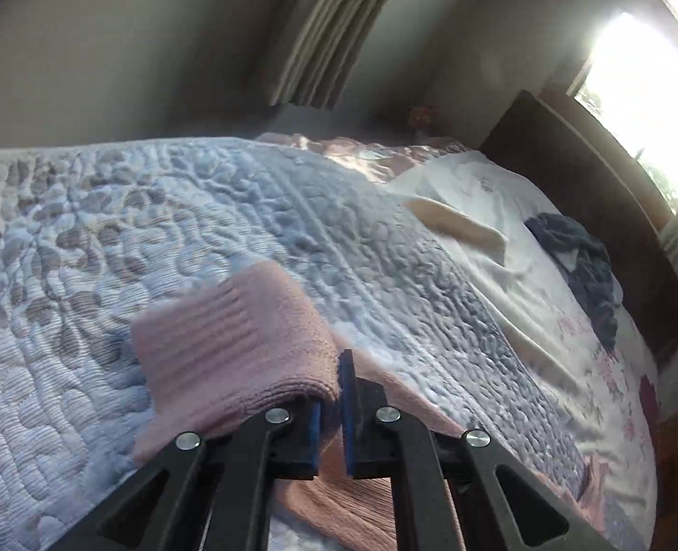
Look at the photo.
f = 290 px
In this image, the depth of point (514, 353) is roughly thirty-five centimetres.
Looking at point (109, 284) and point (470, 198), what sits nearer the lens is point (109, 284).
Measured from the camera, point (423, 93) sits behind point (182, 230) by one hundred twenty-eight centimetres.
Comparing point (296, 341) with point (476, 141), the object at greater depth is point (476, 141).
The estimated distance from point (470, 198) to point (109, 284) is seventy-seven centimetres.
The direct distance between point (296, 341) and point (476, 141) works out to one hundred sixty-seven centimetres.
